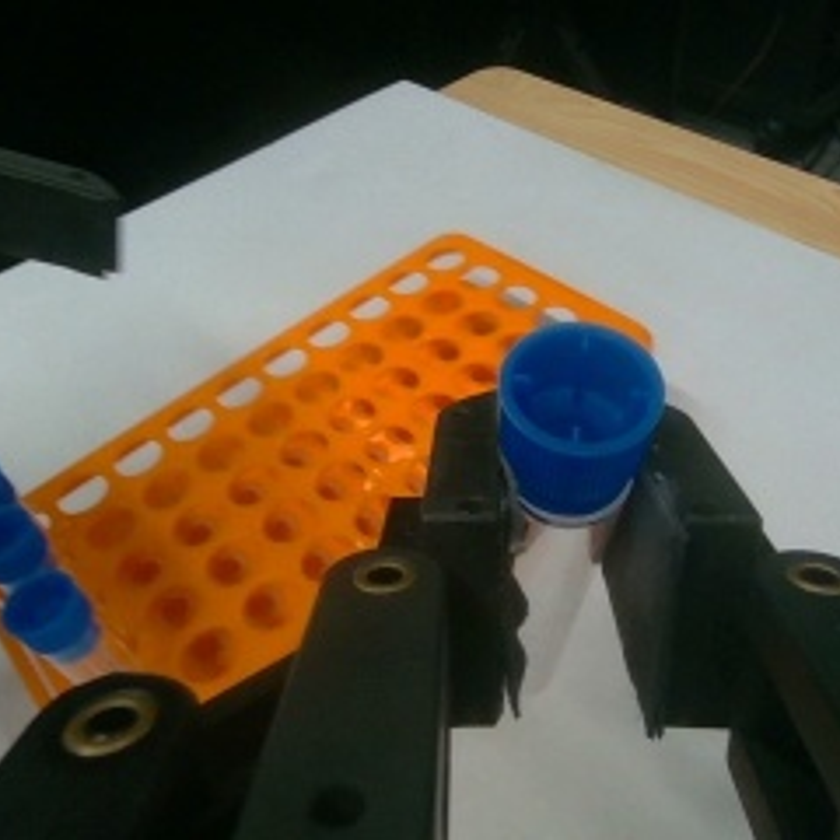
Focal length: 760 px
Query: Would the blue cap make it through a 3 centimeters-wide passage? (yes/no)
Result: Yes
